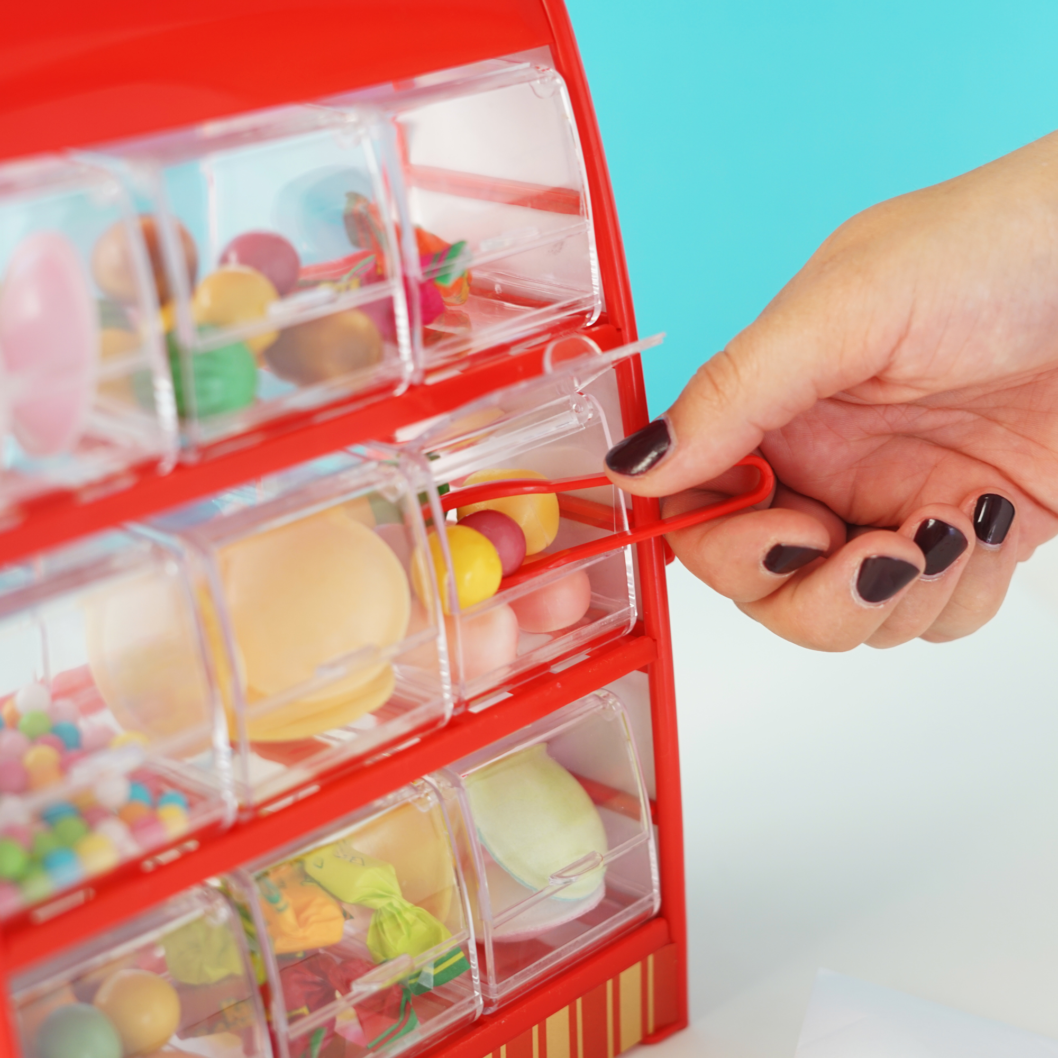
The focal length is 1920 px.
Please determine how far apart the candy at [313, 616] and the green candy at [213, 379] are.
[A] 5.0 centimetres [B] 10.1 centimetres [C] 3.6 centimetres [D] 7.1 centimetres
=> A
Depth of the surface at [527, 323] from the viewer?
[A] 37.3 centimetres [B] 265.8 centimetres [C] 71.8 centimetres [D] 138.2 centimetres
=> A
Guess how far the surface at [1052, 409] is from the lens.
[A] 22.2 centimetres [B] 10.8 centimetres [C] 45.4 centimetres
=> C
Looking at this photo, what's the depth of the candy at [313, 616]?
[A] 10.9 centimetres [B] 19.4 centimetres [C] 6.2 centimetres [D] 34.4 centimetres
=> D
